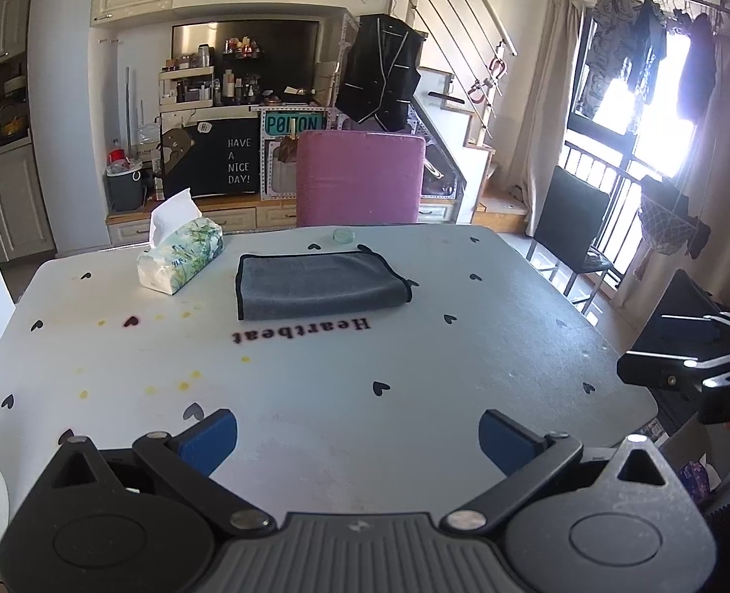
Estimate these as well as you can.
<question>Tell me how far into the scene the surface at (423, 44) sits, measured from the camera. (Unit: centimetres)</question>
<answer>183.4</answer>
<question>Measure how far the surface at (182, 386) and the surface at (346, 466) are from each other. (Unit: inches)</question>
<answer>9.8</answer>
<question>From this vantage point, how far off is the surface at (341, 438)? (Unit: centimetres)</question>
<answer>42.5</answer>
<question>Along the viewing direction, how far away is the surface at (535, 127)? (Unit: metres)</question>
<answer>2.684</answer>
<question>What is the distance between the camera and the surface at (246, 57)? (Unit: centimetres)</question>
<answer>172.7</answer>
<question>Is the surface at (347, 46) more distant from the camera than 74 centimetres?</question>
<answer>yes</answer>
